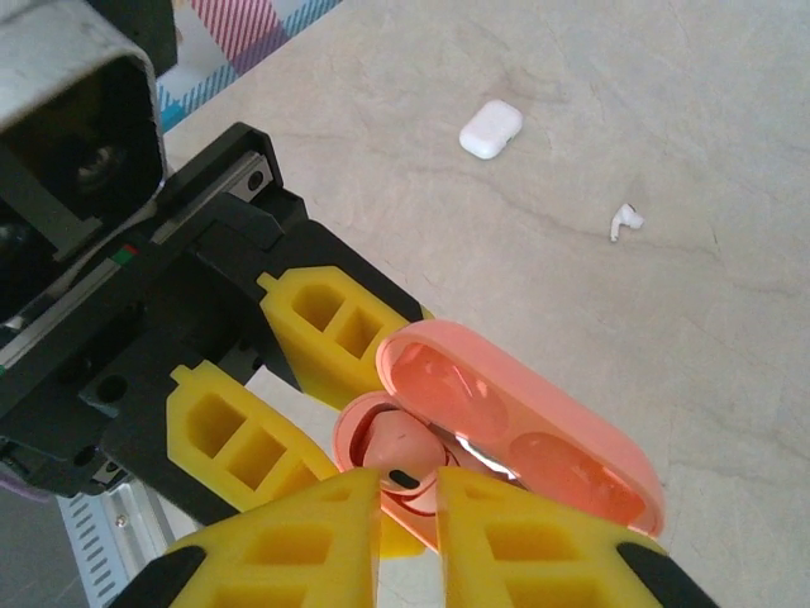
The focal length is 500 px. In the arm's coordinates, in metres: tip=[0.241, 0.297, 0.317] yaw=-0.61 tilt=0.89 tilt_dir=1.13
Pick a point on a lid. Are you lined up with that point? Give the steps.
Lid: pixel (446, 374)
Going straight down, the gripper lands at: (415, 495)
Error right in the picture: about 0.008 m
Error up in the picture: about 0.022 m
Picture right, in the arm's axes = (cos(yaw), sin(yaw)) = (cos(-0.61), sin(-0.61)) = (0.820, -0.573)
Picture up, in the arm's axes = (-sin(yaw), cos(yaw)) = (0.573, 0.820)
Move = error right * picture right + error up * picture up = 0.008 * (0.820, -0.573) + 0.022 * (0.573, 0.820) = (0.019, 0.013) m
New position = tip + move = (0.241, 0.297) + (0.019, 0.013) = (0.260, 0.310) m
Length of the move = sqrt(0.019^2 + 0.013^2) = 0.023 m
Lined up (within 0.02 m)? 0.023 >= 0.02, so no
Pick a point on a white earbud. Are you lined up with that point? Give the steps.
White earbud: pixel (628, 218)
Going straight down, the gripper lands at: (415, 495)
Error right in the picture: about 0.133 m
Error up in the picture: about 0.227 m
Picture right, in the arm's axes = (cos(yaw), sin(yaw)) = (cos(-0.61), sin(-0.61)) = (0.820, -0.573)
Picture up, in the arm's axes = (-sin(yaw), cos(yaw)) = (0.573, 0.820)
Move = error right * picture right + error up * picture up = 0.133 * (0.820, -0.573) + 0.227 * (0.573, 0.820) = (0.239, 0.110) m
New position = tip + move = (0.241, 0.297) + (0.239, 0.110) = (0.480, 0.407) m
Length of the move = sqrt(0.239^2 + 0.110^2) = 0.263 m
Lined up (within 0.02 m)? 0.263 >= 0.02, so no
